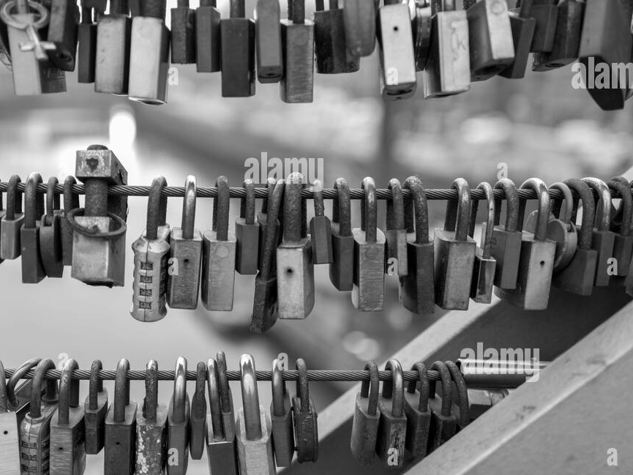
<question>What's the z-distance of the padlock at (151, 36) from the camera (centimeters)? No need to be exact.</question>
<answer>34</answer>
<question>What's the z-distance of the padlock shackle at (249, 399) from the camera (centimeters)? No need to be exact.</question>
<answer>38</answer>
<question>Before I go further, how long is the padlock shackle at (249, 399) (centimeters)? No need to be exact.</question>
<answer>5</answer>
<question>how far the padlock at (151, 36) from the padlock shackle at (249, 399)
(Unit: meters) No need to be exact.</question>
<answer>0.19</answer>
